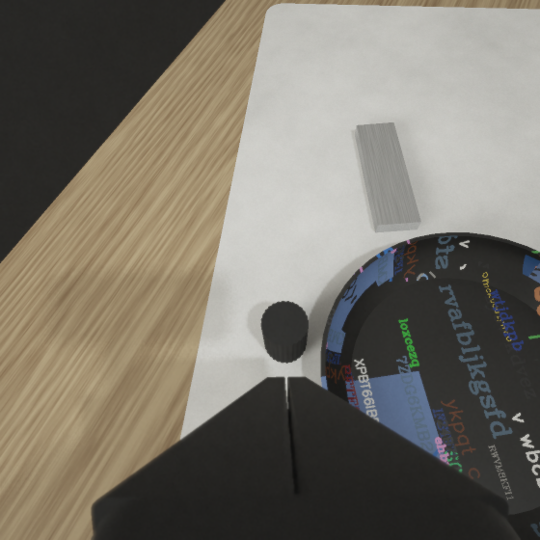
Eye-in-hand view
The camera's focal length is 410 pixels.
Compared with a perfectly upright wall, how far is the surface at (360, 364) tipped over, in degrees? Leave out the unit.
90
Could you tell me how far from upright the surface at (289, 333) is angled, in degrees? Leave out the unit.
90
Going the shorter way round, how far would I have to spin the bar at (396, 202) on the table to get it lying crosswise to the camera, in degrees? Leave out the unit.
87
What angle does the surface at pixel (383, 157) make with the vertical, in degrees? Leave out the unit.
90
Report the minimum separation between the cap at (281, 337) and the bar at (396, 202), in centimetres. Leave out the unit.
6.3
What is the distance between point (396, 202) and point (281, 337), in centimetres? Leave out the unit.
9.7
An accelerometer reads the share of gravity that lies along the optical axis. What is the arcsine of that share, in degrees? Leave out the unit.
63
